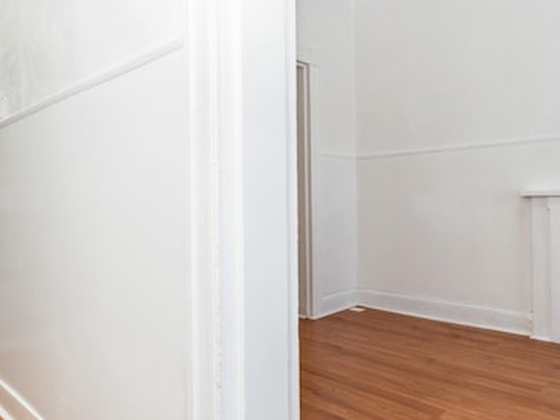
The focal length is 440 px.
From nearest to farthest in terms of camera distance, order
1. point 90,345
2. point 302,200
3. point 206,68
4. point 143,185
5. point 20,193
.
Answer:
point 206,68
point 143,185
point 90,345
point 20,193
point 302,200

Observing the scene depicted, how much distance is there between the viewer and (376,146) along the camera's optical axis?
3.73 meters

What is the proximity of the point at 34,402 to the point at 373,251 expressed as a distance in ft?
8.73

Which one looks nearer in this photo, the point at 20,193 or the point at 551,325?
the point at 20,193

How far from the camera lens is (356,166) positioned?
3.88m

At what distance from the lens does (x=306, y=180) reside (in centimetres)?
350

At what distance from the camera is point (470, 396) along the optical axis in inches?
79.6

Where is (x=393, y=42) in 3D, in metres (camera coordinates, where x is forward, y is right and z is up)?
(3.59, 0.94, 1.39)

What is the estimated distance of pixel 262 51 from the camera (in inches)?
37.1

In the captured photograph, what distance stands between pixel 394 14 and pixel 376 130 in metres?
0.94

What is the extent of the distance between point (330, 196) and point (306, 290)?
794 millimetres

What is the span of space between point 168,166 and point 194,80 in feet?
0.70

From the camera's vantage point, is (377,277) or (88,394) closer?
(88,394)

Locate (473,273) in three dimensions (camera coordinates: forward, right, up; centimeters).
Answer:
(313, 141, -46)

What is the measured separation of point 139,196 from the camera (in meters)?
1.16

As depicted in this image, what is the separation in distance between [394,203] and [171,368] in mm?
2848

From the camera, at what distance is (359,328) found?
10.4 feet

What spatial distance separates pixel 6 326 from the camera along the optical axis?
2.03 m

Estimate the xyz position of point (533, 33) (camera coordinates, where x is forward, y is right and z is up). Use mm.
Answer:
(2853, 1705, 1190)

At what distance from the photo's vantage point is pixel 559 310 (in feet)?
8.78

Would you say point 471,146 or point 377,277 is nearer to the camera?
point 471,146

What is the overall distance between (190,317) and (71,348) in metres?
0.77

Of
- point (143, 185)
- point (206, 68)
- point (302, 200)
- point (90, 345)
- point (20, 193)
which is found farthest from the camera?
point (302, 200)
